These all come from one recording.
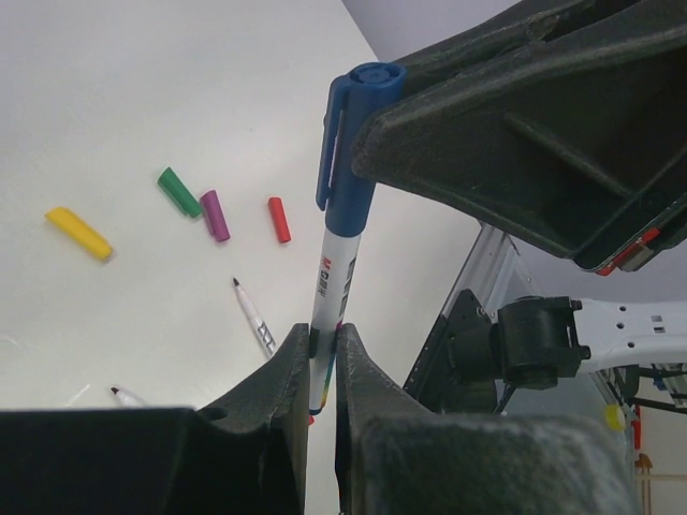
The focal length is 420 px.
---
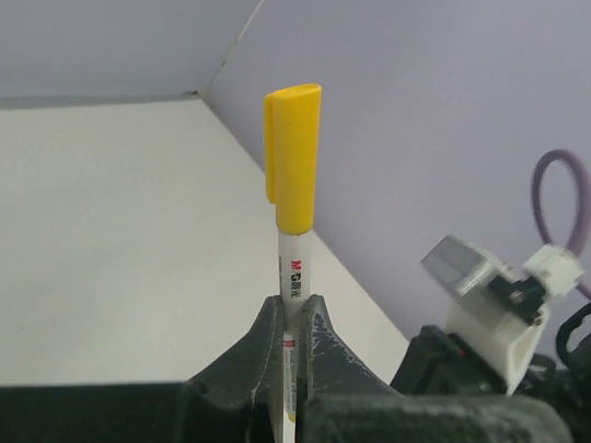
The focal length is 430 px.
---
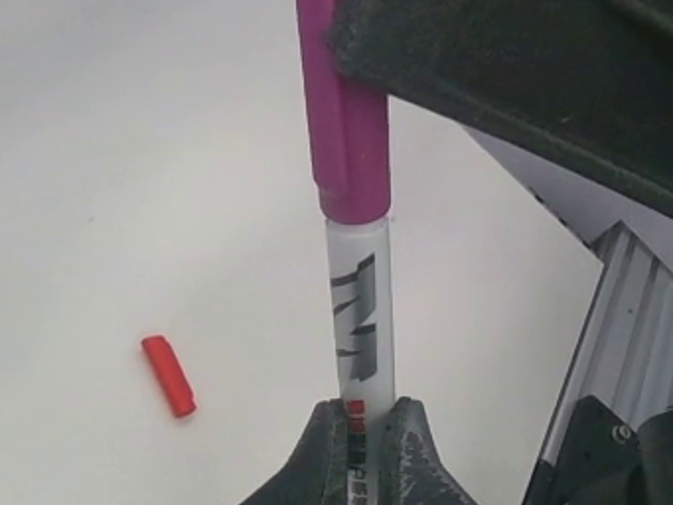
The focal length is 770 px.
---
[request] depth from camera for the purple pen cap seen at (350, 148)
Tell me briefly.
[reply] Estimated at 109 millimeters.
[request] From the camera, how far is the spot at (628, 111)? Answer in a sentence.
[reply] It's about 112 millimeters away.
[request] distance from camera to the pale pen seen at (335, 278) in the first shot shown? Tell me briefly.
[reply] Roughly 123 millimeters.
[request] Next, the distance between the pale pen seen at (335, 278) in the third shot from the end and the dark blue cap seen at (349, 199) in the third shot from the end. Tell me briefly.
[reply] approx 28 millimeters
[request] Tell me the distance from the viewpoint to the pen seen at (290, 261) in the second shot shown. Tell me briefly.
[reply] Depth: 131 millimeters.
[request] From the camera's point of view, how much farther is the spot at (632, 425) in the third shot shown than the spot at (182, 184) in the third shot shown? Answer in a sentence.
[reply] The gap is 92 millimeters.
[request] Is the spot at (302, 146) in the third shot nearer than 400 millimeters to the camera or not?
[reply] no
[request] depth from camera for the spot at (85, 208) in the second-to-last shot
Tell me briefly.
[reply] Around 509 millimeters.
